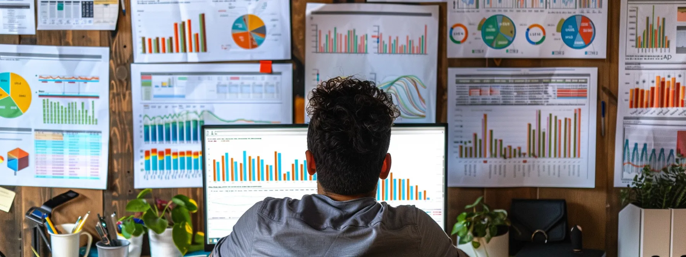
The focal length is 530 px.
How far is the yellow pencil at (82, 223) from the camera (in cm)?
167.2
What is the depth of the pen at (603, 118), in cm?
177.8
